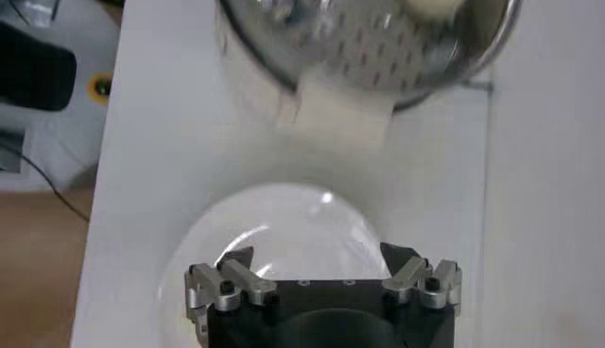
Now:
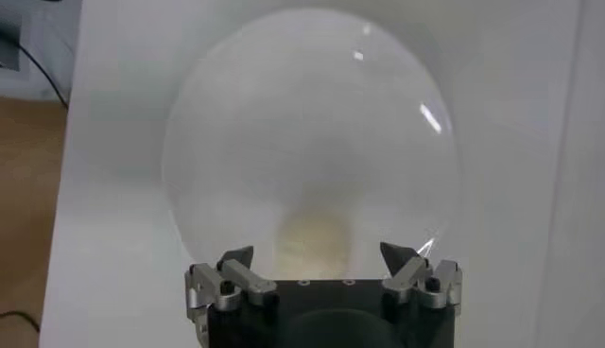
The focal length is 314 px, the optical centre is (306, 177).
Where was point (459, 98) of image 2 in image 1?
[393, 228]
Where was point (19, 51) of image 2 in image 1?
[21, 155]
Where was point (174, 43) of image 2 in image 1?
[164, 213]
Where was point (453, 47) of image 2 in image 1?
[386, 189]
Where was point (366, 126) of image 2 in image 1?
[317, 261]
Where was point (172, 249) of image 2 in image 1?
out of view
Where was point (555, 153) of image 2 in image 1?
[476, 262]
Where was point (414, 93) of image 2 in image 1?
[354, 234]
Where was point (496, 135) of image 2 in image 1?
[426, 253]
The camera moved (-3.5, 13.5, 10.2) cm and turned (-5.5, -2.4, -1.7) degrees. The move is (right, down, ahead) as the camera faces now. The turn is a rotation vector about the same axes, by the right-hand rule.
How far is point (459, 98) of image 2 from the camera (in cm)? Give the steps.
Match in image 1: (393, 228)
Lens distortion: small
Without the rotation = (393, 228) rotated by (5.5, 2.4, 1.7) degrees = (405, 201)
Shift in y = 201 − 98 = 103 px
Pixels from centre = 201 − 177 = 24 px
Depth = (focal length × move down − pixels from centre × move ahead) / shift = (314 × 13.5 − 24 × 10.2) / 103 = (4239 − 244.8) / 103 = 3994.2 / 103 = 38.8 cm
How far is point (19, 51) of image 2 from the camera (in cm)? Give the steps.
Match in image 1: (21, 155)
Lens distortion: small
Without the rotation = (21, 155) rotated by (5.5, 2.4, 1.7) degrees = (42, 118)
Shift in y = 118 − 51 = 67 px
Pixels from centre = 118 − 177 = -59 px
Depth = (focal length × move down − pixels from centre × move ahead) / shift = (314 × 13.5 − (-59) × 10.2) / 67 = (4239 − (-601.8)) / 67 = 4840.8 / 67 = 72.3 cm
